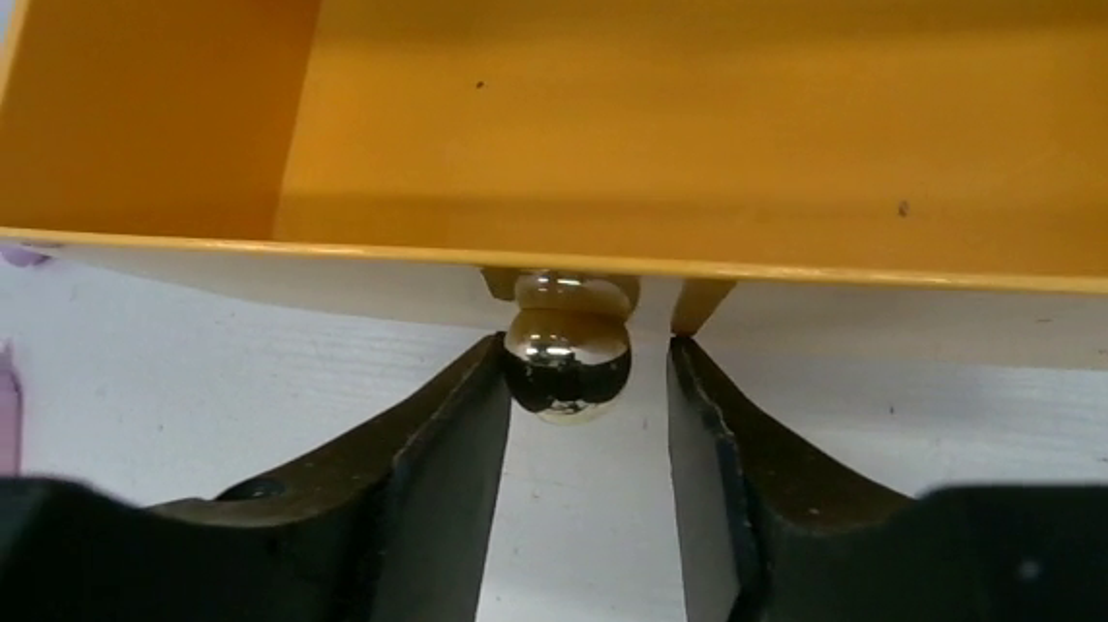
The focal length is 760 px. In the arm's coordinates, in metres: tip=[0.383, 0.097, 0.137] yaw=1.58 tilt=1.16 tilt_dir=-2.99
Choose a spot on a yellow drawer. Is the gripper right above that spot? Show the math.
Yellow drawer: pixel (897, 41)
Where the gripper would land: (588, 355)
Offset right in the image ~ 0.064 m
Offset up in the image ~ 0.069 m
Image right, in the arm's axes = (cos(yaw), sin(yaw)) = (cos(1.58), sin(1.58)) = (-0.009, 1.000)
Image up, in the arm's axes = (-sin(yaw), cos(yaw)) = (-1.000, -0.009)
Move = offset right * image right + offset up * image up = 0.064 * (-0.009, 1.000) + 0.069 * (-1.000, -0.009) = (-0.070, 0.063) m
New position = tip + move = (0.383, 0.097) + (-0.070, 0.063) = (0.313, 0.160) m
Length of the move = sqrt((-0.070)**2 + 0.063**2) = 0.094 m
Lined up (within 0.02 m)? 0.094 >= 0.02, so no
